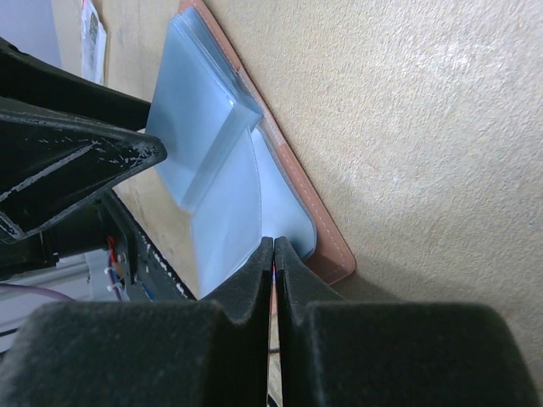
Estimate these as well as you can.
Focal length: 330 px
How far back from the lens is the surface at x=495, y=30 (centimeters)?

The camera is 7.5 centimeters from the surface at x=495, y=30.

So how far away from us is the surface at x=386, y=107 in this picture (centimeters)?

10.1 centimeters, roughly.

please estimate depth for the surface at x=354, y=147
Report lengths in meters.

Looks like 0.114 meters.

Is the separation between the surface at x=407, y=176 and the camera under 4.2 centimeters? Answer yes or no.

No.

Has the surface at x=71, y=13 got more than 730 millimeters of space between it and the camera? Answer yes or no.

No.

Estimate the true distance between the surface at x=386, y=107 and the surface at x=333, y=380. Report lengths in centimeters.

approx 8.9 centimeters

